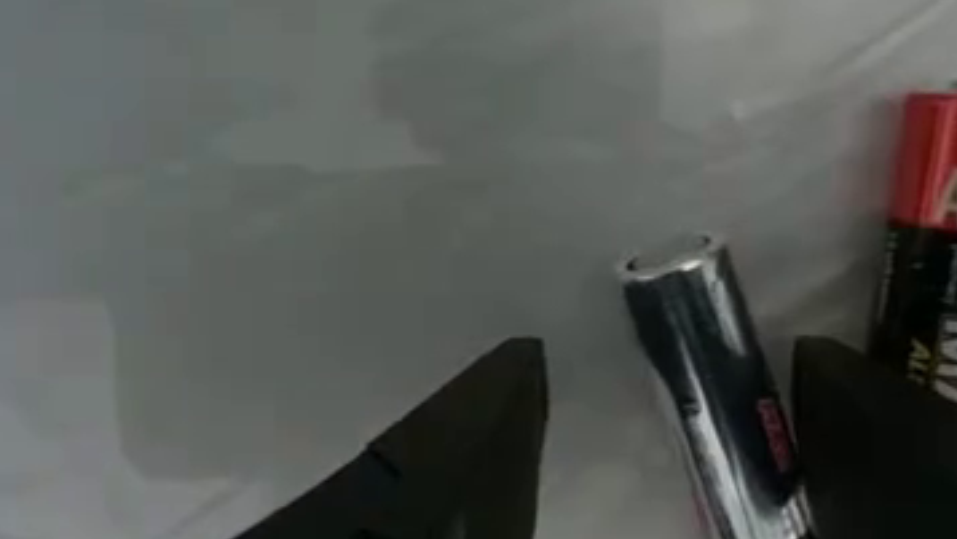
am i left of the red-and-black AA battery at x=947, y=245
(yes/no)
Yes

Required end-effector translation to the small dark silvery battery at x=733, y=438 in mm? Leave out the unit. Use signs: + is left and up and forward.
[-8, -3, -10]

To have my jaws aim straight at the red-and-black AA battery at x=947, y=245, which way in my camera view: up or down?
up

